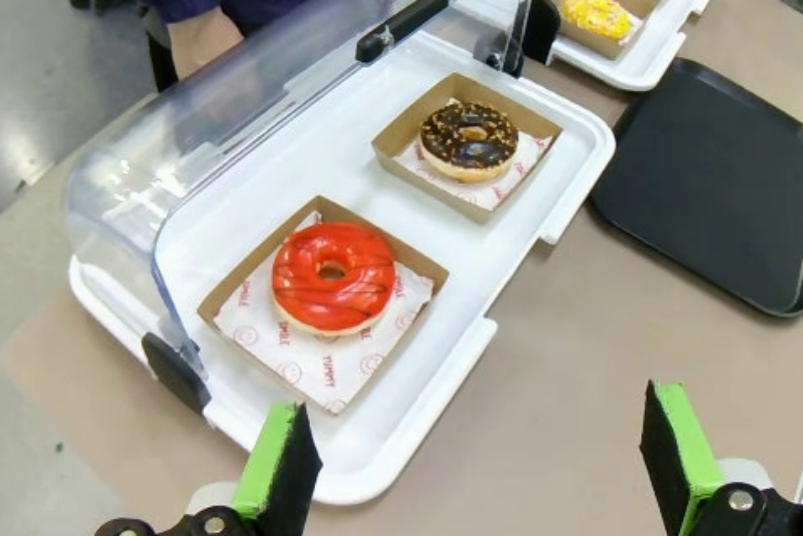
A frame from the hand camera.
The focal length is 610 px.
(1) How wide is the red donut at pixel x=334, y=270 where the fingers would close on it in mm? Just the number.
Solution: 93
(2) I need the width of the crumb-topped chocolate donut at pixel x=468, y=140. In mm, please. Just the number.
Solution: 93
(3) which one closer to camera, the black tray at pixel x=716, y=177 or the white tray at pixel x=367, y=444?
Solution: white tray
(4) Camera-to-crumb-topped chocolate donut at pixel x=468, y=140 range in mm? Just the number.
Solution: 563
